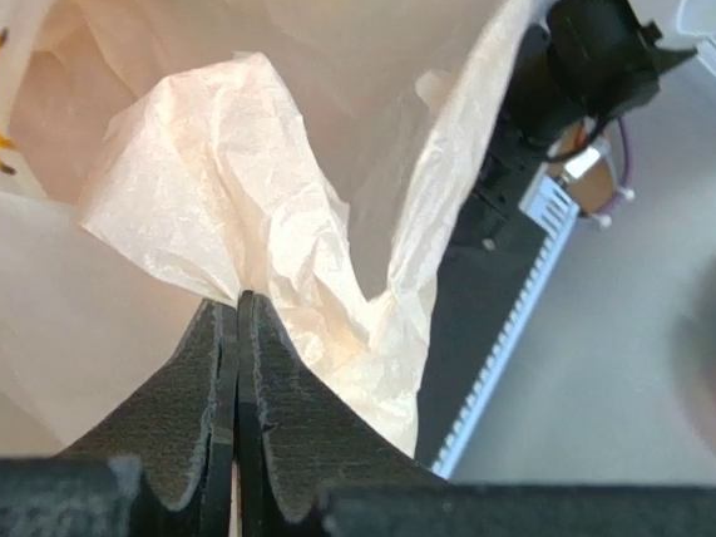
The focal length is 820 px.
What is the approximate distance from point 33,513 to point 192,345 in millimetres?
84

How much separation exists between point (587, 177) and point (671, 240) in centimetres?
9.6

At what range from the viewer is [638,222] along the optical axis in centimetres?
70.1

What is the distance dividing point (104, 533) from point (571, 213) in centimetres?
65.2

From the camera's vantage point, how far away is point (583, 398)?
59.8cm

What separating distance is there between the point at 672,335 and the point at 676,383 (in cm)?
3.8

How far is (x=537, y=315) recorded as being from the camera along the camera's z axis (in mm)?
601

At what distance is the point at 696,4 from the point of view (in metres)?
0.524

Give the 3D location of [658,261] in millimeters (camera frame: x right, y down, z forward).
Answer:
(238, -7, 694)

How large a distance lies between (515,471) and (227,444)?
482 millimetres

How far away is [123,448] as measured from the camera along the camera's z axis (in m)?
0.079

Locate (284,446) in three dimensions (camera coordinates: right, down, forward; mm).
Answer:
(-8, 18, 84)

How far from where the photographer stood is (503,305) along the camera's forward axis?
58.6 cm

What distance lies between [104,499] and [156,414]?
5.8 centimetres

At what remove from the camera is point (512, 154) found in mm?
633

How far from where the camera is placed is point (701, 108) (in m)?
0.814

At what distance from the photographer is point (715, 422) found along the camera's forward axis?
2.170 ft

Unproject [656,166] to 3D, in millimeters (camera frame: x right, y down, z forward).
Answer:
(254, -90, 742)
